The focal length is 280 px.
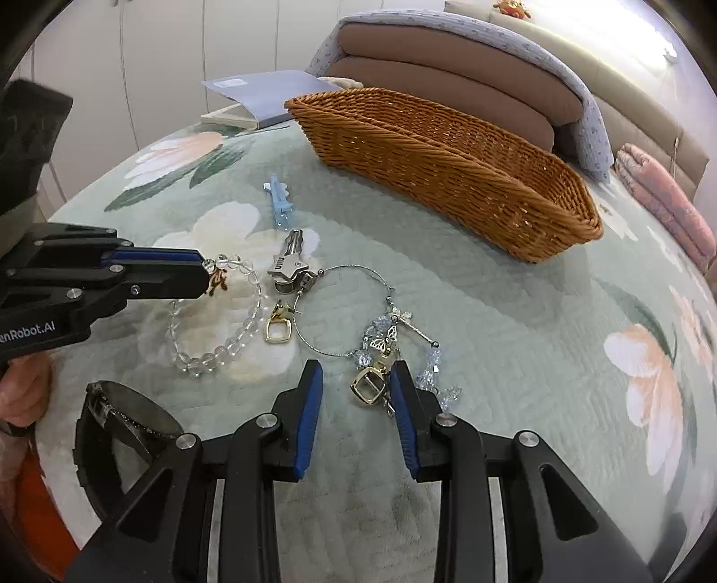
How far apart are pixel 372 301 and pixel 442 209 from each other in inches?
4.36

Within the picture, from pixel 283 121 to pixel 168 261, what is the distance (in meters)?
0.351

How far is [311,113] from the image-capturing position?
183 mm

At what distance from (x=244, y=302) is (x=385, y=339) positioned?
0.261 feet

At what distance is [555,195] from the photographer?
233 millimetres

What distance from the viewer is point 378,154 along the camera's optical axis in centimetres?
19.8

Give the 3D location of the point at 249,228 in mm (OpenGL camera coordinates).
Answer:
(-78, 51, -183)

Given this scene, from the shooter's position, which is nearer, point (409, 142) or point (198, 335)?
point (198, 335)

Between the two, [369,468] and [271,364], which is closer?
[369,468]

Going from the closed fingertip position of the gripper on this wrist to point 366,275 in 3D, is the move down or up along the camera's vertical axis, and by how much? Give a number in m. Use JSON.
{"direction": "up", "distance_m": 0.051}

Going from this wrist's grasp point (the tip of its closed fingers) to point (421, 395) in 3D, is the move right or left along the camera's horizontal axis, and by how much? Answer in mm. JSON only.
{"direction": "right", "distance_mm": 23}

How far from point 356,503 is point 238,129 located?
44.3 centimetres

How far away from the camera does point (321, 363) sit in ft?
0.420

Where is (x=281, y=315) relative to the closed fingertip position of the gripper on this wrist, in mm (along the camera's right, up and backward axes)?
(-41, 28, -13)

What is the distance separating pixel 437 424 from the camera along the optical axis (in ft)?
0.245

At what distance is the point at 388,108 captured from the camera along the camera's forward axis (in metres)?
0.302

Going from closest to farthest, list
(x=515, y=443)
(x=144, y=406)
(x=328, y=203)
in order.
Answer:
(x=515, y=443), (x=144, y=406), (x=328, y=203)

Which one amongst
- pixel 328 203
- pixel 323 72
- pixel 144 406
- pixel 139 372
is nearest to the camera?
pixel 144 406

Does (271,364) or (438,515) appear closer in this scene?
(438,515)

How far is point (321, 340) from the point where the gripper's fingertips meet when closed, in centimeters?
2.6

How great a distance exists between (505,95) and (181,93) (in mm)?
1147

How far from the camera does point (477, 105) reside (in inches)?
18.28

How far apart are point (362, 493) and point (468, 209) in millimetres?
194

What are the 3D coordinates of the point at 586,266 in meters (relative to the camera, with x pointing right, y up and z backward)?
(0.234, 0.033, -0.208)

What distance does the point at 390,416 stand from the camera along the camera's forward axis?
11.4cm

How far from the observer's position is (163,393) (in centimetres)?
10.6

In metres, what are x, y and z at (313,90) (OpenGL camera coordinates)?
(-0.084, 0.392, -0.405)
